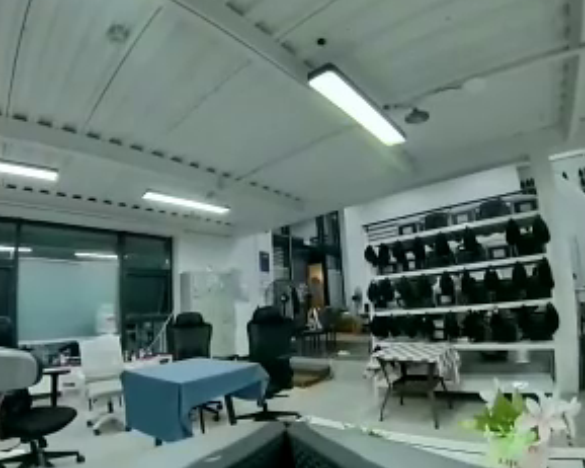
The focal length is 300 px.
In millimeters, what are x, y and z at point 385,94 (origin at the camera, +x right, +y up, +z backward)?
(814, 1247, -2565)

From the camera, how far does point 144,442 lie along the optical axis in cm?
215.8

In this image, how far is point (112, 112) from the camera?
2.477 meters

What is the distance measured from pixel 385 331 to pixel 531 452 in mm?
3188

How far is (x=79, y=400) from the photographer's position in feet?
10.318

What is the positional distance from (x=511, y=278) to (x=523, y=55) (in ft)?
6.553

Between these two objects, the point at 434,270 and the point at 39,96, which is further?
the point at 434,270

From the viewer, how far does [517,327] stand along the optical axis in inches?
99.39

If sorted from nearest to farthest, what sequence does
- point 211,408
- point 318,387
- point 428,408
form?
1. point 428,408
2. point 211,408
3. point 318,387

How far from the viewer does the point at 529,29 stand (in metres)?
1.687

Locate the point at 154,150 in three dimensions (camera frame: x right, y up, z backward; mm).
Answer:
(-1525, 950, -3231)

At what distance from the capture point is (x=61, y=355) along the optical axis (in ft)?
12.099

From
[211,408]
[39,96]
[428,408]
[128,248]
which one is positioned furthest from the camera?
[128,248]

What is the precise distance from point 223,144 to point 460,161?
2802mm

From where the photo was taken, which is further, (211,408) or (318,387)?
(318,387)

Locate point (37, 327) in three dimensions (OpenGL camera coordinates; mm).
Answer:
(-3731, -1258, -3543)

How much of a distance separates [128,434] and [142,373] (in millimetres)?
1209

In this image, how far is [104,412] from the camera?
2.650 m

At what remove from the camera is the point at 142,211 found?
4.970 meters

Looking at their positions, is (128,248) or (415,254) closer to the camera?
(415,254)

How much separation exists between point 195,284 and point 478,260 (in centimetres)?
426.5

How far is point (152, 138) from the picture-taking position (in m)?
2.984

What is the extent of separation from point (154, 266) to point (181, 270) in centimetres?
53.6
